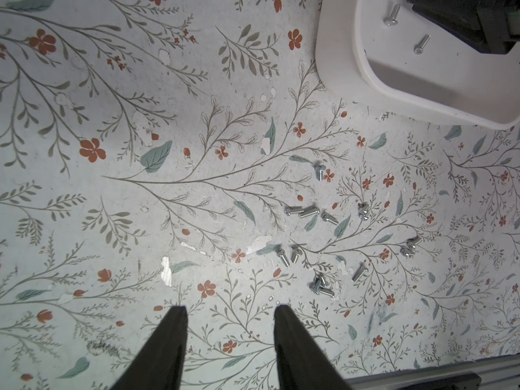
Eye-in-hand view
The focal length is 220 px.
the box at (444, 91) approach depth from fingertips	23 cm
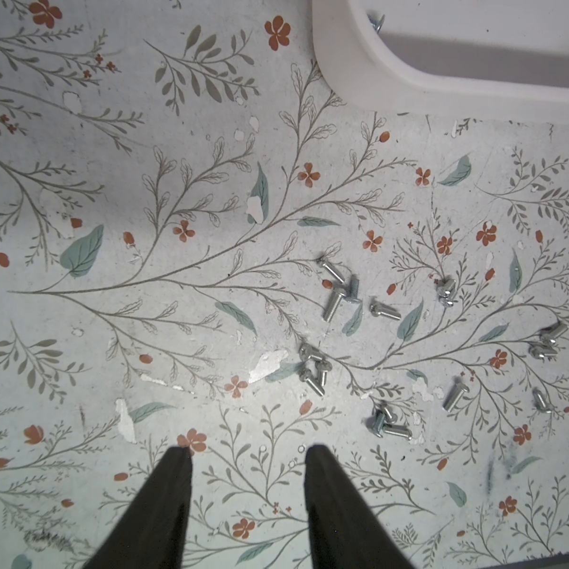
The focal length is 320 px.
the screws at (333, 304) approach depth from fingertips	13 cm
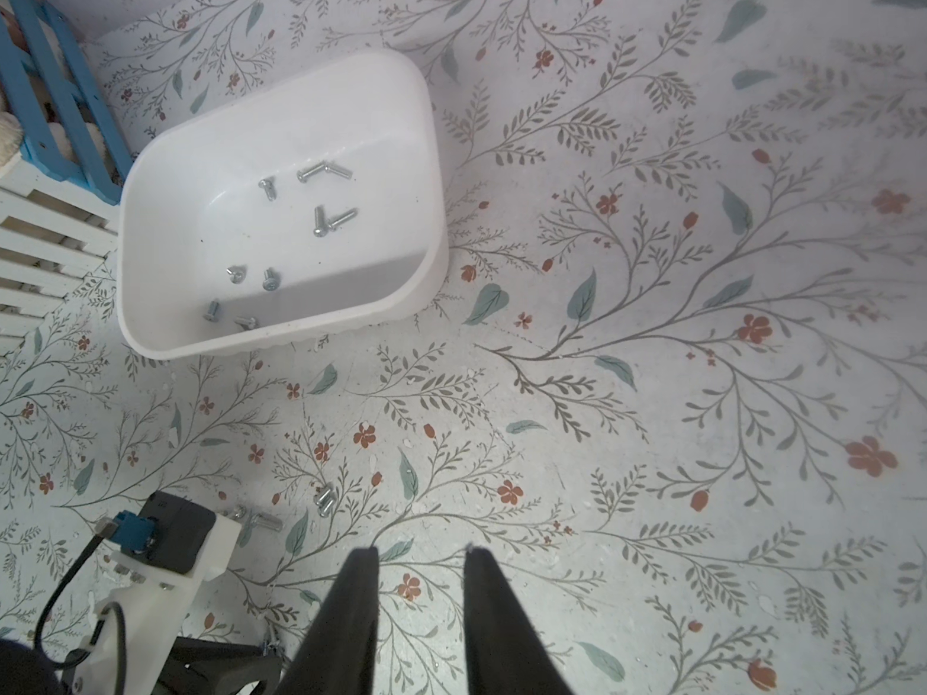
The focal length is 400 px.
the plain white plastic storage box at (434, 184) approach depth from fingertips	18 cm
